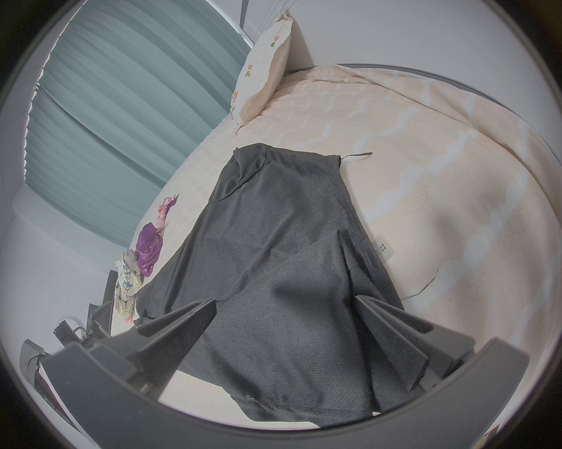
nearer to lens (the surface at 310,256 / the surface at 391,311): surface at 391,311
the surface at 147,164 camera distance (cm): 119.3
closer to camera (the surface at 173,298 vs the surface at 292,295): surface at 292,295
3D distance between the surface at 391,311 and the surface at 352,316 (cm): 2.8
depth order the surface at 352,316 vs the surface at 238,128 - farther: surface at 238,128
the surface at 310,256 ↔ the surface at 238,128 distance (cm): 50.6
